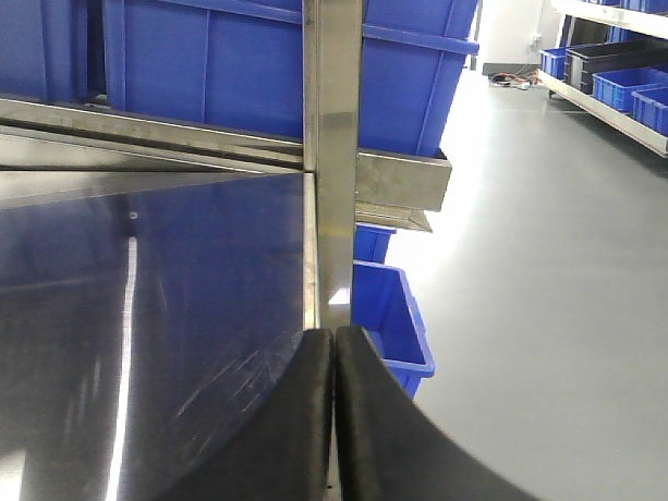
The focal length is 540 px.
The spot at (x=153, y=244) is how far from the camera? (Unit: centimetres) About 48.2 cm
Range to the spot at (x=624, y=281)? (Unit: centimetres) About 195.1 cm
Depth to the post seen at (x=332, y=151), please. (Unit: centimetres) About 63.9 cm
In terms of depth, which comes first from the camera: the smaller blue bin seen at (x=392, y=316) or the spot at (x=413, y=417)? The spot at (x=413, y=417)
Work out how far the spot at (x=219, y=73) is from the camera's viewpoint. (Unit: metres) About 0.688 m
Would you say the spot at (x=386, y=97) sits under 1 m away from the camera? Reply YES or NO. YES
